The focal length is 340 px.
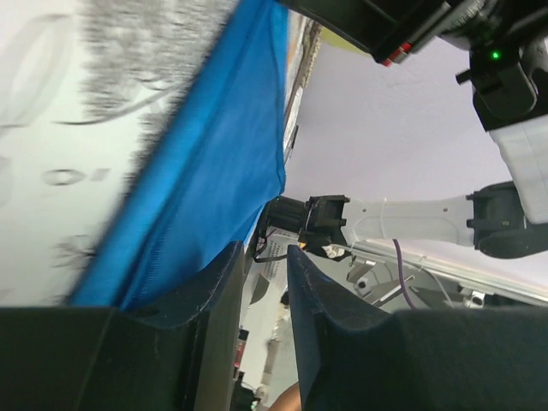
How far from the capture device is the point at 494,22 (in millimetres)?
249

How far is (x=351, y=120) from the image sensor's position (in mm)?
780

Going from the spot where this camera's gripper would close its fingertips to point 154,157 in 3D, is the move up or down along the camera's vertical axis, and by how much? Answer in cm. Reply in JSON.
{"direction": "up", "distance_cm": 3.3}

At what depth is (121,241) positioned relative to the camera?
0.089 metres

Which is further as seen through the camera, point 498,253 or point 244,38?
point 498,253

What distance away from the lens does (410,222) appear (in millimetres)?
520

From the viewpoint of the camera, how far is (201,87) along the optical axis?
0.119 m

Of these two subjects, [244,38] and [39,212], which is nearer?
[39,212]

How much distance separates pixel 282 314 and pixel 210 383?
2.846 m

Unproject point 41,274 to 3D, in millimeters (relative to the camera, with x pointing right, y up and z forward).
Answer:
(-44, -13, 65)

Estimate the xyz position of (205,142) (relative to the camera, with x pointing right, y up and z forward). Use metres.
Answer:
(-0.024, 0.026, 0.130)

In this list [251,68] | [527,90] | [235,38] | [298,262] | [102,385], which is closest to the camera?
[102,385]

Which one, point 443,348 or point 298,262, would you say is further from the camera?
point 298,262

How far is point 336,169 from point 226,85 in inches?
30.05

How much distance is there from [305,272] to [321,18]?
0.537 feet

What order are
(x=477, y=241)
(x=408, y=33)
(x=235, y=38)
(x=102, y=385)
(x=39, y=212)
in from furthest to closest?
1. (x=477, y=241)
2. (x=408, y=33)
3. (x=235, y=38)
4. (x=39, y=212)
5. (x=102, y=385)

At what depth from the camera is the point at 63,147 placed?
0.202 feet

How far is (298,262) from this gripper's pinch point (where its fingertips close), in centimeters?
3.8

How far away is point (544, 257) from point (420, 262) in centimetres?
29.6

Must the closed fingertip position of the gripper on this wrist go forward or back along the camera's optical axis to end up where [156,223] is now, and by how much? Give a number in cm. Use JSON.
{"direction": "back", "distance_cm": 4.5}

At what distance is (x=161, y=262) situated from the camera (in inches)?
4.52

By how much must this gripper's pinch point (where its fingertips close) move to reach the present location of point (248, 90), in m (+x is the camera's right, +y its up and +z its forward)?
(-0.008, 0.079, 0.024)

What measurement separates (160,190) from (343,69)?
0.703m

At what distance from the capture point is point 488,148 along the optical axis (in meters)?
0.742

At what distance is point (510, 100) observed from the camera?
280 mm

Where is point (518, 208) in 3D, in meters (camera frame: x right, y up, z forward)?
(0.333, 0.000, 0.439)

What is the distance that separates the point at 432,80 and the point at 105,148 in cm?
76.3
